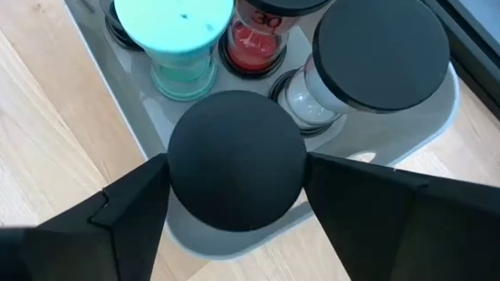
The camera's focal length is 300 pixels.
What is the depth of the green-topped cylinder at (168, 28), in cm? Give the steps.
True size ≈ 3.8 cm
Endpoints: (123, 28), (225, 28)
Size in pixels = 225 − 123 = 102 px
Depth = focal length × true size ÷ size in pixels = 300 × 3.8 ÷ 102 = 11.2 cm
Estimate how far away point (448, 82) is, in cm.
12.3
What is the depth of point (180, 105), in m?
0.204
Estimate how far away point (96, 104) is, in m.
0.203
